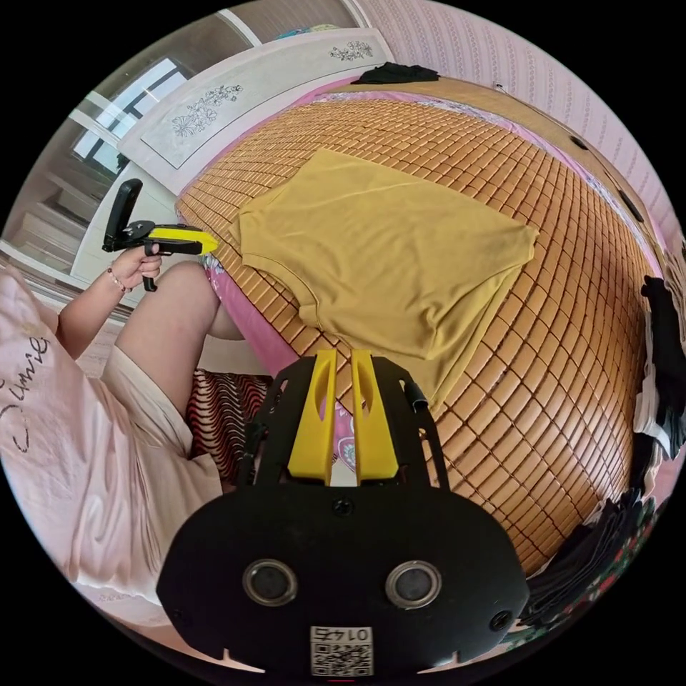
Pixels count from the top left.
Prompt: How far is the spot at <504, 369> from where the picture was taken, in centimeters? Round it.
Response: Roughly 16 centimeters.

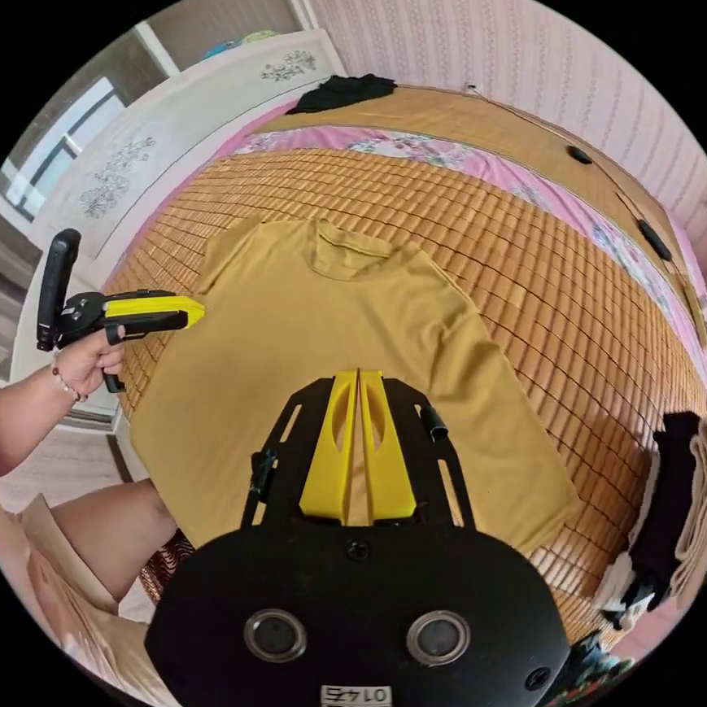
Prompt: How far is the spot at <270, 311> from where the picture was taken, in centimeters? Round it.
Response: Roughly 29 centimeters.

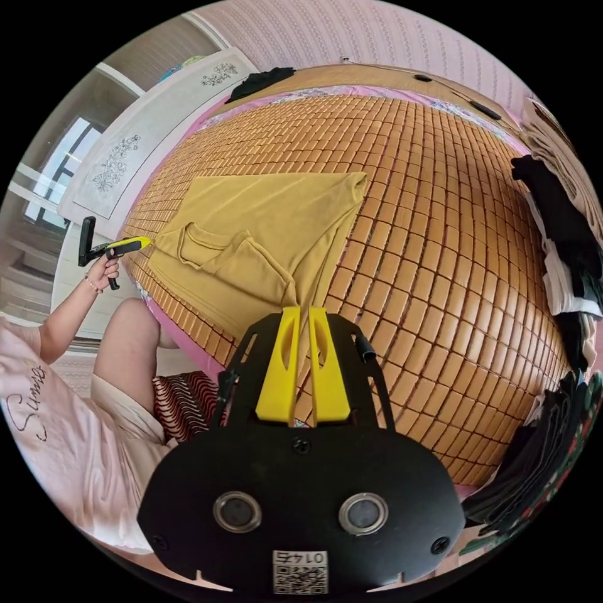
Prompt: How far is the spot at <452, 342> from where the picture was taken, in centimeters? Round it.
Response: Roughly 14 centimeters.

